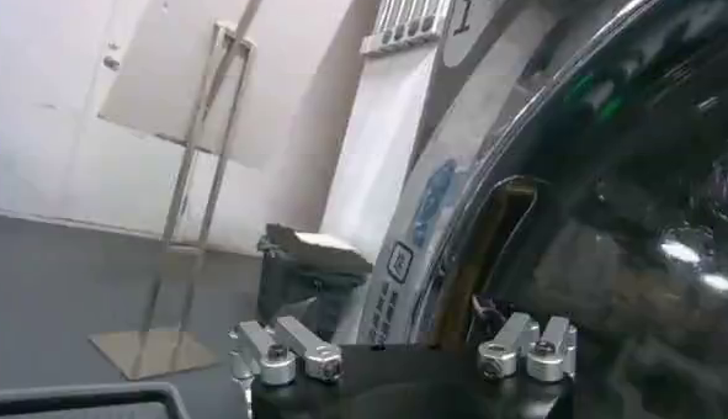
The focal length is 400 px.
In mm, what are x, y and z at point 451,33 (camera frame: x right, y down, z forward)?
(68, -135, 306)

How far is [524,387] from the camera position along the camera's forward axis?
0.126 m

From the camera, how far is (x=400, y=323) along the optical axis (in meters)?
0.229

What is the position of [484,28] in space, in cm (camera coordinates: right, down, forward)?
(8.5, -12.6, 27.6)

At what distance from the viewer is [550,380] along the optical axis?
0.127m

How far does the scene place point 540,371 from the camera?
0.127m

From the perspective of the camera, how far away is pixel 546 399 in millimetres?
120

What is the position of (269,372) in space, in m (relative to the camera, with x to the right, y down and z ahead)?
(-0.029, 0.049, 0.122)

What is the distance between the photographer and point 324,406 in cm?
12.0

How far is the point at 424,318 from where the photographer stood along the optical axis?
0.733 feet

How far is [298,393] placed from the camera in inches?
4.85

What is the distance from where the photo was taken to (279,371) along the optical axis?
123 millimetres
